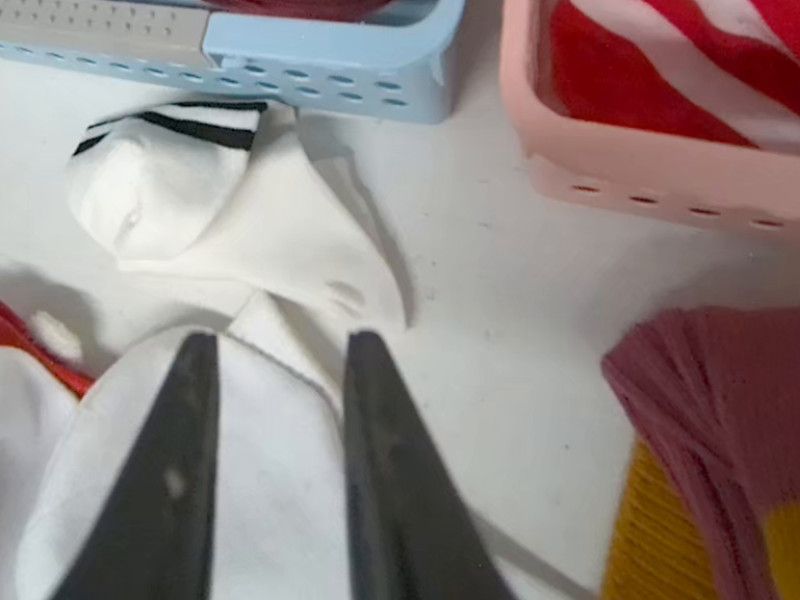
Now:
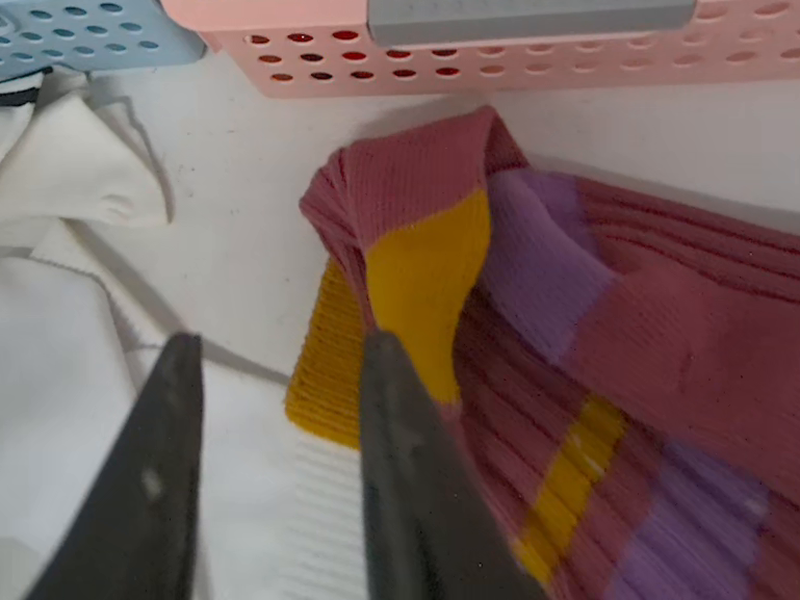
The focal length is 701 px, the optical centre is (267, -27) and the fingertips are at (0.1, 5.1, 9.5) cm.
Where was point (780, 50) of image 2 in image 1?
out of view
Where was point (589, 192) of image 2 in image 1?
out of view
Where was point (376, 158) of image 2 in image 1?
[760, 358]
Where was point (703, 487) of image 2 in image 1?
out of view
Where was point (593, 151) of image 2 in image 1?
out of view
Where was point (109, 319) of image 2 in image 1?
[337, 450]
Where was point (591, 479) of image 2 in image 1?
out of view
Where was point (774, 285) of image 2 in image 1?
out of view
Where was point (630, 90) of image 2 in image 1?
out of view
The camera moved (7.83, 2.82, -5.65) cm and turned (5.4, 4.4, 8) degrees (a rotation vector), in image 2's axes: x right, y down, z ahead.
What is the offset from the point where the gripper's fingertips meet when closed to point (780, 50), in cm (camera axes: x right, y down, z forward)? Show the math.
In image 1: out of view, so can't triangulate
Depth by eye ≈ 21.0 cm
Right of the camera = (x − centre x) × depth / focal length = (780 − 267) × 21.0 / 701 = 15.4 cm
Down from the camera = (y − centre y) × depth / focal length = (50 − (-27)) × 21.0 / 701 = 2.3 cm
Offset = (right, down, depth) − fingertips = (15.4, 2.3, 21.0) − (0.1, 5.1, 9.5) = (15.3, -2.8, 11.5) cm
Would closing now pinch that exact spot? no
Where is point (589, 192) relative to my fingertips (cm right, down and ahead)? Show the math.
In image 1: out of view, so can't triangulate
Depth by eye ≈ 21.9 cm
Right of the camera ≈ 10.0 cm
Down from the camera ≈ 6.4 cm
Offset = (right, down, depth) − fingertips = (10.0, 6.4, 21.9) − (0.1, 5.1, 9.5) = (9.9, 1.3, 12.4) cm
Would closing now pinch that exact spot? no
